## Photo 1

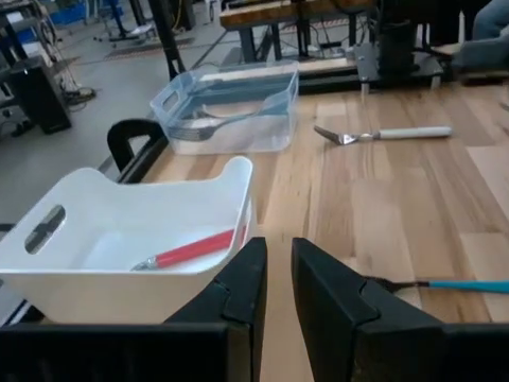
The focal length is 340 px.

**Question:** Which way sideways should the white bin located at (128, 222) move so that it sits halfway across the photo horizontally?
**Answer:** right

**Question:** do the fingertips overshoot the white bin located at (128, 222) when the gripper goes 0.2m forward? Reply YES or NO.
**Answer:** NO

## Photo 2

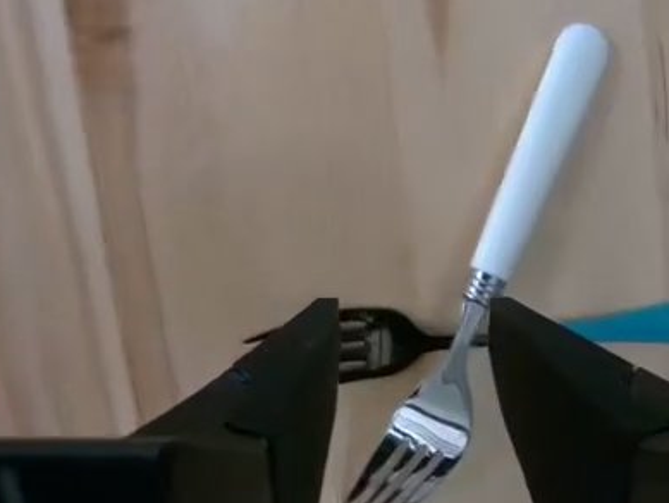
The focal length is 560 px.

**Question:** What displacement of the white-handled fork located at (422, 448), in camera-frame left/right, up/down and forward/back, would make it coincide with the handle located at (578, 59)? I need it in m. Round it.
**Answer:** 0.05m to the right, 0.12m up, 0.00m forward

